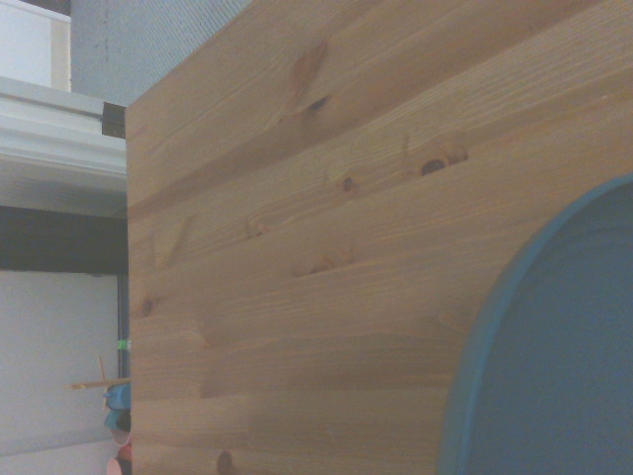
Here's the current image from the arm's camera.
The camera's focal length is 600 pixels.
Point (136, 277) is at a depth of 708 mm.
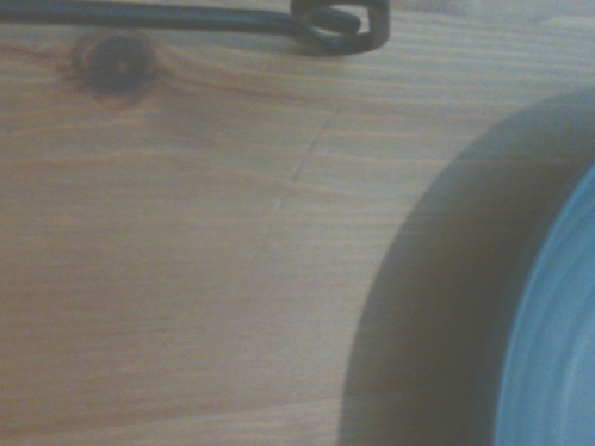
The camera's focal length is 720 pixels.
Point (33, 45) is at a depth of 146 mm.
